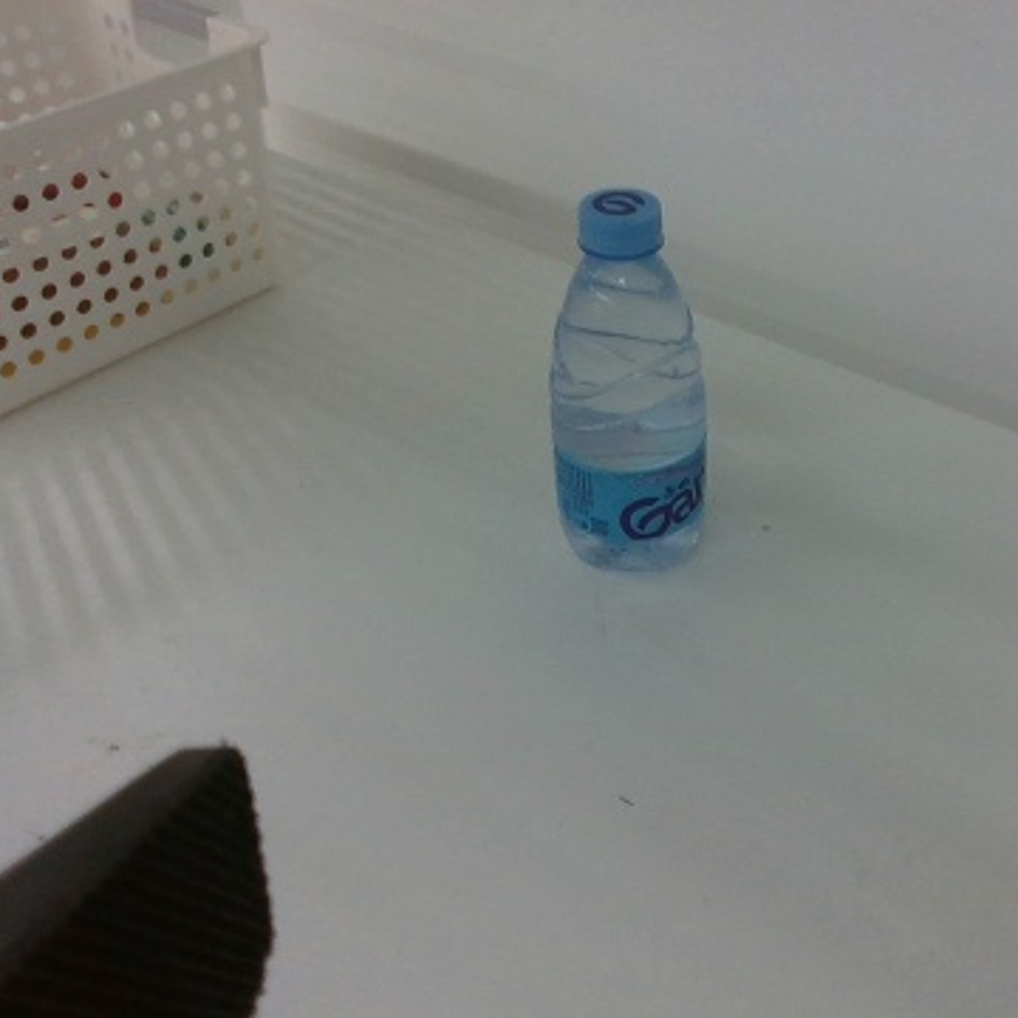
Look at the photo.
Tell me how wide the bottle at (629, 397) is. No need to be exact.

approximately 63 millimetres

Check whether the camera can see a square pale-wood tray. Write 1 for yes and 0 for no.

0

